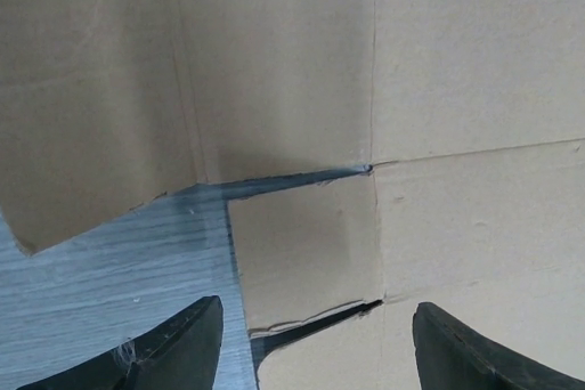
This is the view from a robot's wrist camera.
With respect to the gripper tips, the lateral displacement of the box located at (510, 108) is 7.5 cm right.
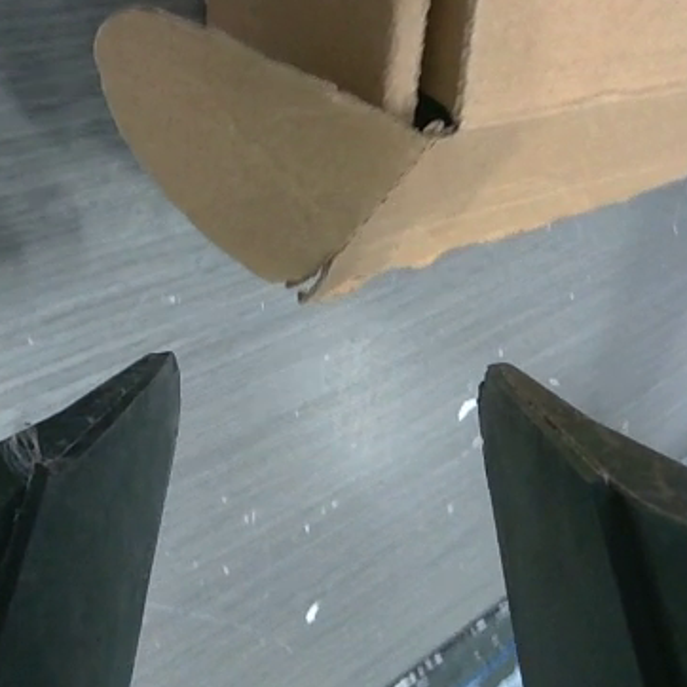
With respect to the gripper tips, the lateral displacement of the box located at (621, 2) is 5.4 cm right.
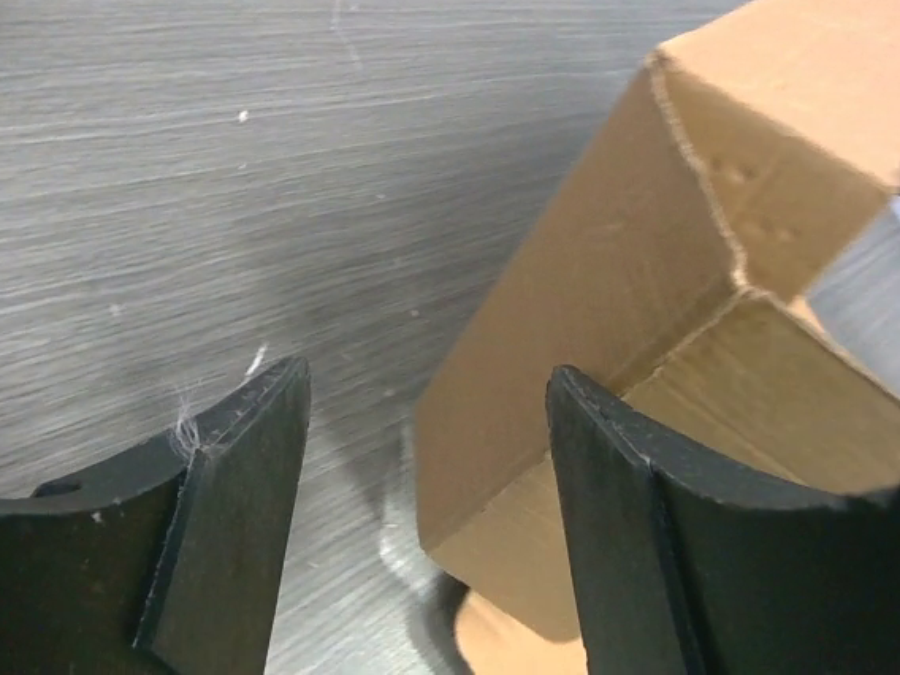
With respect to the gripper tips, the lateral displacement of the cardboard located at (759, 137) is 7.4 cm right.
